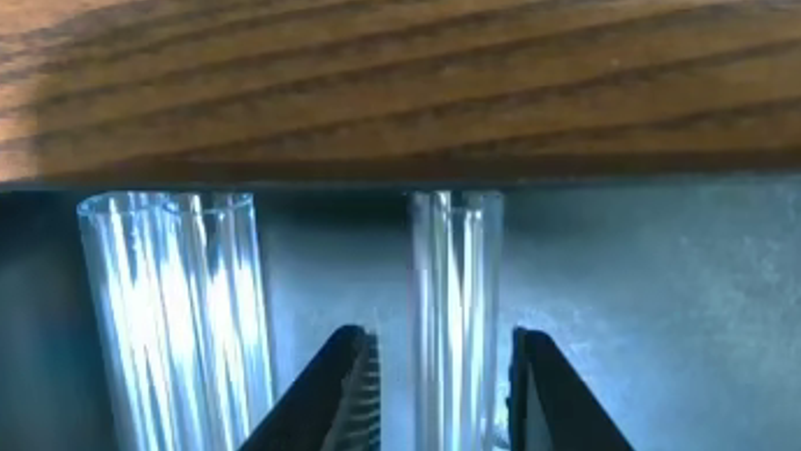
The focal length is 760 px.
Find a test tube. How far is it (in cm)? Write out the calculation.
Pixel: (456, 215)
Edges: (416, 369), (493, 369)
Apparent size = 493 - 416 = 77 px
True size ~ 1.6 cm
Depth = focal length * true size / apparent size = 760 * 1.6 / 77 = 15.8 cm
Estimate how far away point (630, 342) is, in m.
0.153
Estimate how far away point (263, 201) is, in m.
0.150
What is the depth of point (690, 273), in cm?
14.9
